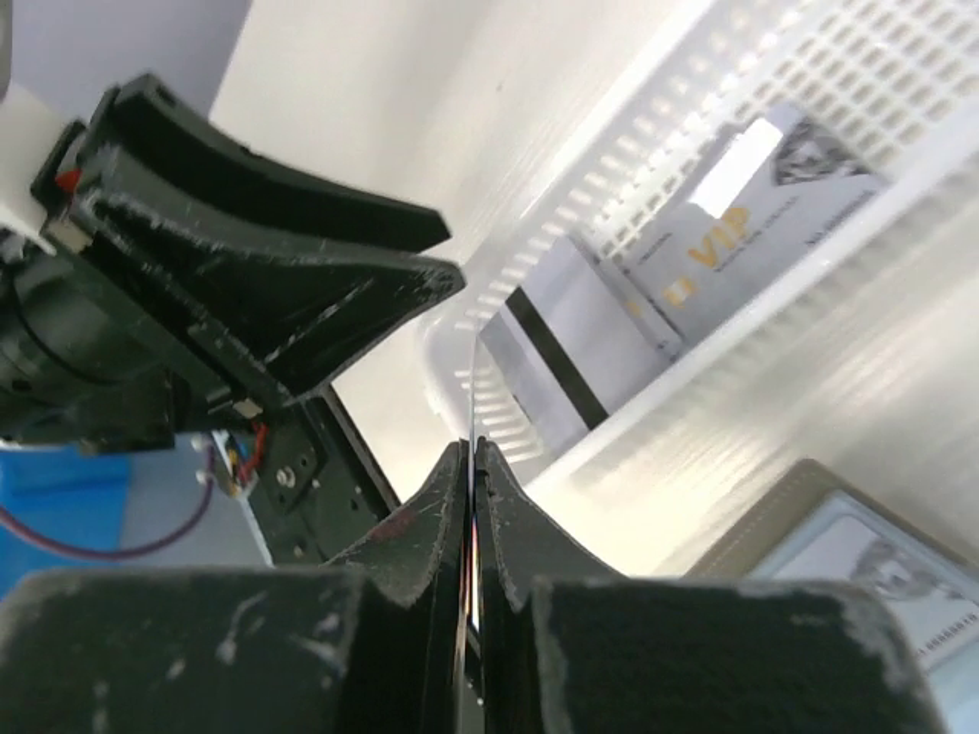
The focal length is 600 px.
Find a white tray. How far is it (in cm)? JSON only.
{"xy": [884, 72], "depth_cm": 20.5}
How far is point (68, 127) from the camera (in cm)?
19.0
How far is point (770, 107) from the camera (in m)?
0.228
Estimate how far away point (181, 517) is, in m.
0.562
